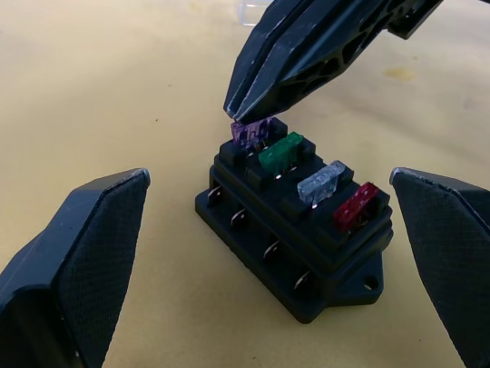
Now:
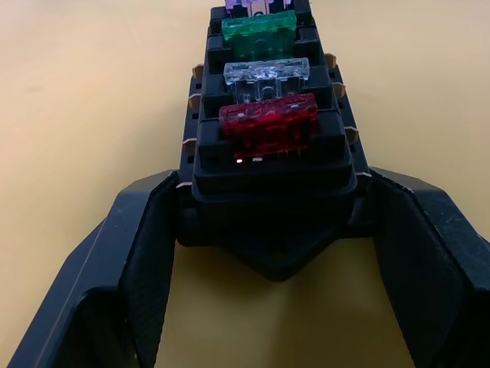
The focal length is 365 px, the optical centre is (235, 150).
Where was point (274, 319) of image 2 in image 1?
[330, 332]
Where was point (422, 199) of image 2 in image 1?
on the gripper
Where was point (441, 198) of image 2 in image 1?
on the gripper
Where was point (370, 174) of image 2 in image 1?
on the gripper
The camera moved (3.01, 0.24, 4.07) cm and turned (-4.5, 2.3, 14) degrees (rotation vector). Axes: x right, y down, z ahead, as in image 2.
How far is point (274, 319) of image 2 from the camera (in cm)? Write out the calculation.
In image 1: (330, 332)
Lens distortion: small
With the camera's turn undone = (330, 332) rotated by (4.5, -2.3, -14) degrees = (348, 271)
Shift in x = 348 − 274 = 74 px
Pixels from centre = 348 − 235 = 113 px
Depth = (focal length × move right − pixels from centre × move ahead) / shift = (365 × 3.01 − 113 × 4.07) / 74 = (1098.65 − 459.91) / 74 = 638.74 / 74 = 8.6 cm
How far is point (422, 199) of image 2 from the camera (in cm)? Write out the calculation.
In image 1: it moves with the camera, so can't triangulate
Depth by eye ≈ 6.9 cm
